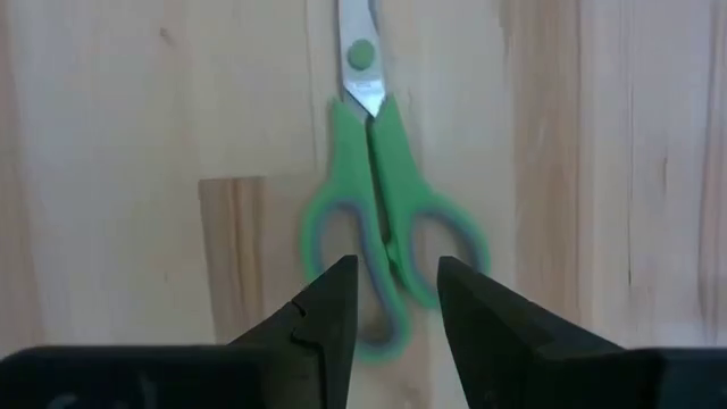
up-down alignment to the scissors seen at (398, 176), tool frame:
15 mm up.
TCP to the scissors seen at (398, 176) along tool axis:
49 mm.
